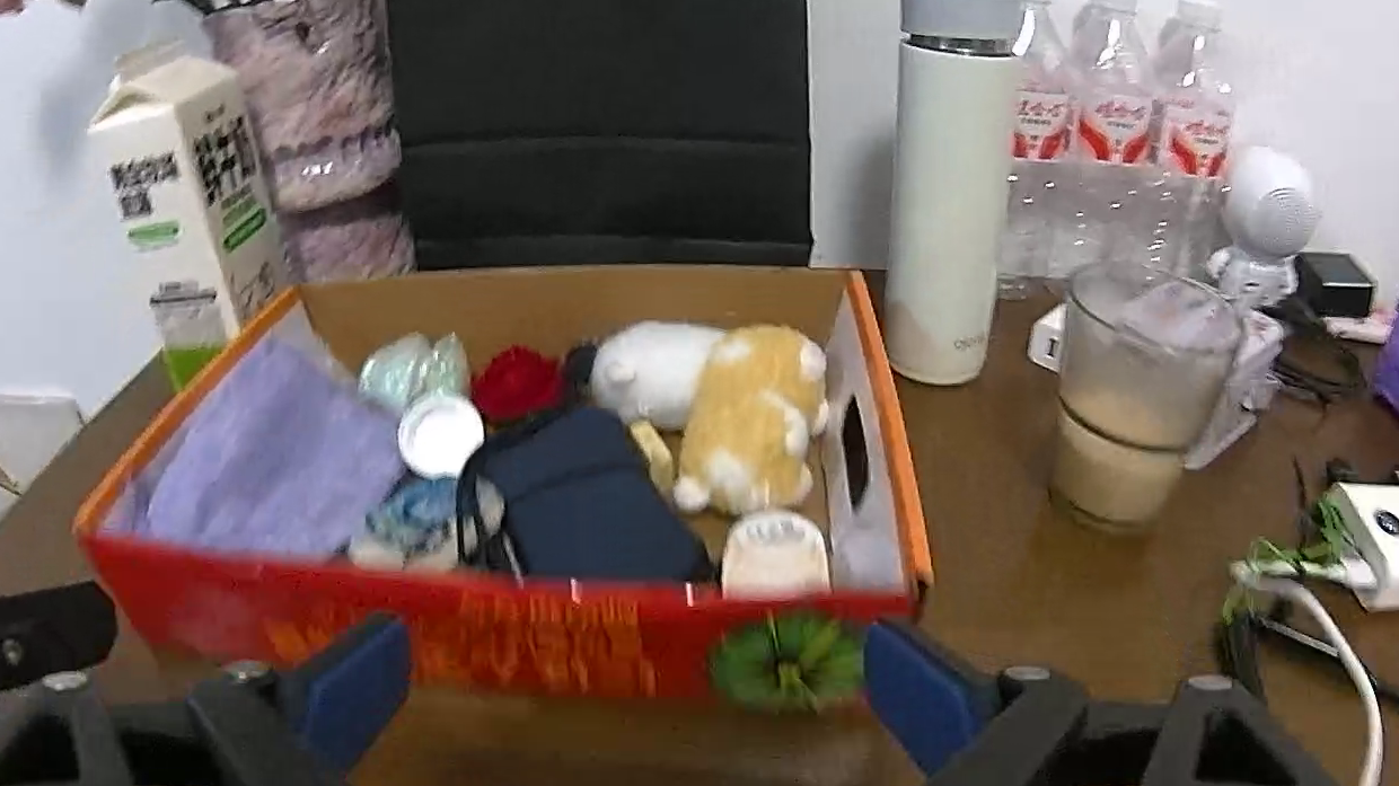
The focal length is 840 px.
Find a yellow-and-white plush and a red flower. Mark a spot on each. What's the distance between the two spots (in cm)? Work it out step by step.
Yellow-and-white plush: at (758, 405), depth ~ 35.9 cm
Red flower: at (520, 380), depth ~ 42.6 cm
Difference across the image ~ 11.3 cm
Depth difference = 42.6 - 35.9 = 6.7 cm
Straight-line distance = sqrt(difference across the image**2 + depth difference**2) = sqrt(11.3**2 + 6.7**2) = 13.1 cm
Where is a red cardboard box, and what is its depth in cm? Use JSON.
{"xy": [621, 639], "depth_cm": 26.4}
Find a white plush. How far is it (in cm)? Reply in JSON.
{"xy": [645, 370], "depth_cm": 40.6}
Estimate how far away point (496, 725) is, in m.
0.291
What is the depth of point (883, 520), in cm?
29.0
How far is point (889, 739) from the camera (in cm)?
27.4
